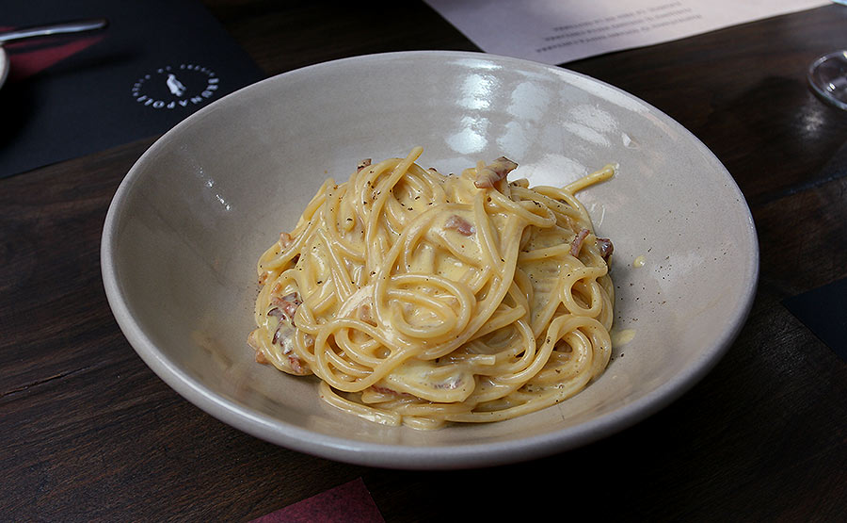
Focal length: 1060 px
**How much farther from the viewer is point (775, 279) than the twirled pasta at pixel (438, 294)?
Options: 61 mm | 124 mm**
61 mm

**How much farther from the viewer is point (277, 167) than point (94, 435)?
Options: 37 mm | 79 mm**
79 mm

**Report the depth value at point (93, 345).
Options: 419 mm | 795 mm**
419 mm

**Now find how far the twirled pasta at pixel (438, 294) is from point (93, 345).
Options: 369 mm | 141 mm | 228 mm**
141 mm

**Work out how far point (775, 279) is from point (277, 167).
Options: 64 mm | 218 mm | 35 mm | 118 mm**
218 mm

